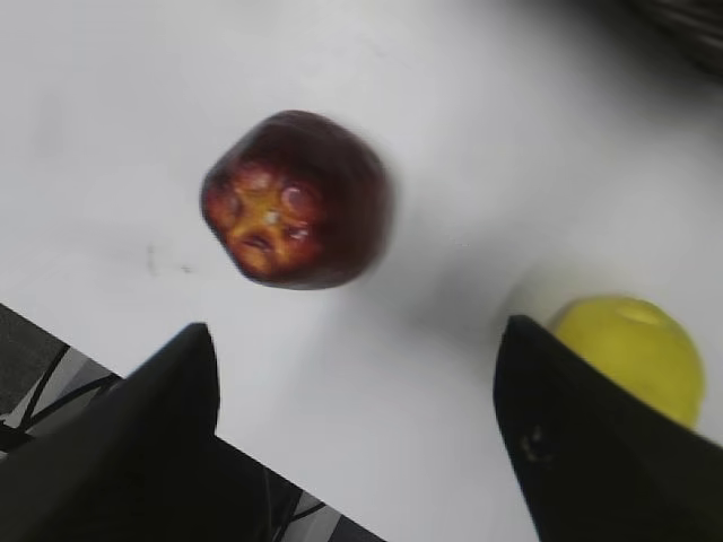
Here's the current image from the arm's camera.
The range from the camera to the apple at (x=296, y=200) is 18.7 centimeters.
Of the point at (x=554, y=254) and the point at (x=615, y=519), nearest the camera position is the point at (x=615, y=519).
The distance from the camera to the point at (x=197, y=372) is 10.4 centimeters.
